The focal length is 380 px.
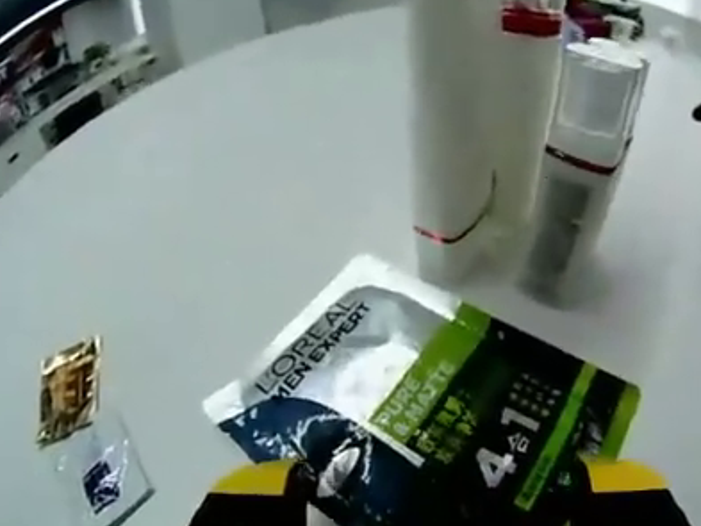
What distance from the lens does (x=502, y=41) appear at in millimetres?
124

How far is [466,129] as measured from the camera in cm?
13.1

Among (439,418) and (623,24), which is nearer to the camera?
(439,418)

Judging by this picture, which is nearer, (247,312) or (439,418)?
(439,418)

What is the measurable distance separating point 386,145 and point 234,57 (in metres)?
0.688

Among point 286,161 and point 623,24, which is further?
point 623,24

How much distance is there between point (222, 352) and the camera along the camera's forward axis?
0.181m

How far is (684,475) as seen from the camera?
0.301 feet

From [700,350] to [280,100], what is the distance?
1.578 feet

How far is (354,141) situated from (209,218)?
0.455 feet

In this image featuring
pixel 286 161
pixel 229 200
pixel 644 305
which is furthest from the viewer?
pixel 286 161

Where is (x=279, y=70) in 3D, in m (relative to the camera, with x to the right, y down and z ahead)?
(-0.133, -0.323, 0.573)

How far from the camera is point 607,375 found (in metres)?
0.133

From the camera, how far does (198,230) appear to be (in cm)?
26.1

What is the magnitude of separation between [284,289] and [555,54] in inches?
7.10

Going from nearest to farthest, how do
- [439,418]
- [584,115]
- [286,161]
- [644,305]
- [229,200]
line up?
[584,115] < [439,418] < [644,305] < [229,200] < [286,161]

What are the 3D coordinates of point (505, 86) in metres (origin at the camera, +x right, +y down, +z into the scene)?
(0.061, -0.076, 0.137)

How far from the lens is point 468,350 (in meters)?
0.155

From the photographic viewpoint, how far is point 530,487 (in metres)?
0.109

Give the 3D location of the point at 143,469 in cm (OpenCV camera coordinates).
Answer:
(-10.5, 9.2, 14.1)

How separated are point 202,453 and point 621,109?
0.216 metres

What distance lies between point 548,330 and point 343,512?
123mm

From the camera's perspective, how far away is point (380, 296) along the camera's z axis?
0.614 ft
